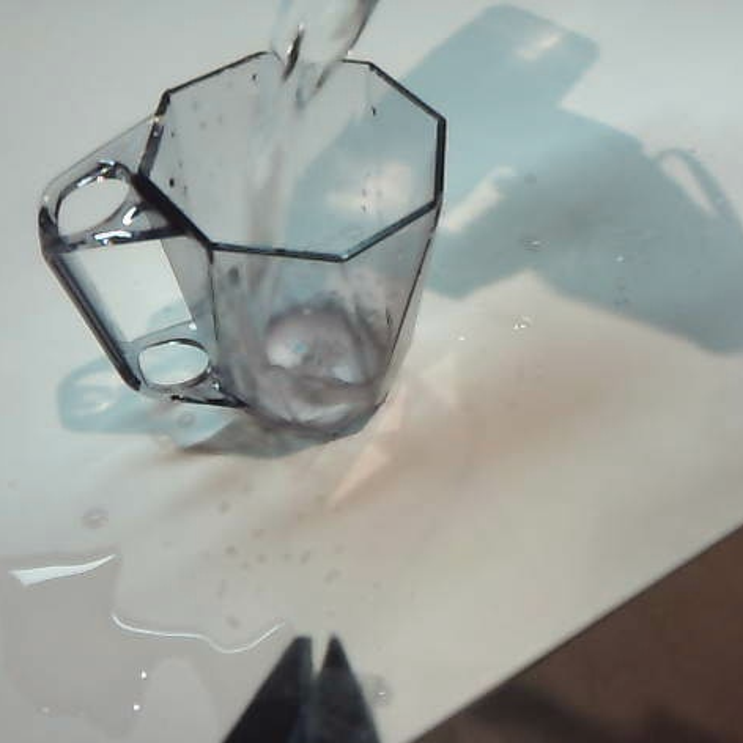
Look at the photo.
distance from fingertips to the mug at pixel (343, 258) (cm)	10
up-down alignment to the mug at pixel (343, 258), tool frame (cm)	up: 2
